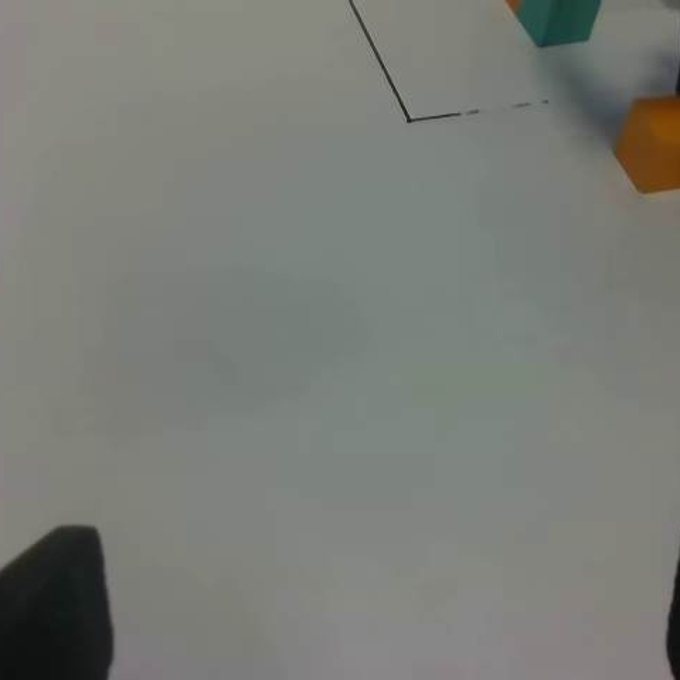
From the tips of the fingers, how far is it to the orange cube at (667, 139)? Around 40.9 centimeters, I'd say.
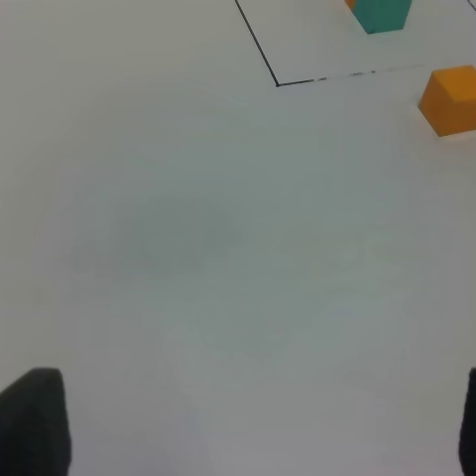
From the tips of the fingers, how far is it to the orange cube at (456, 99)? Around 40.6 centimeters, I'd say.
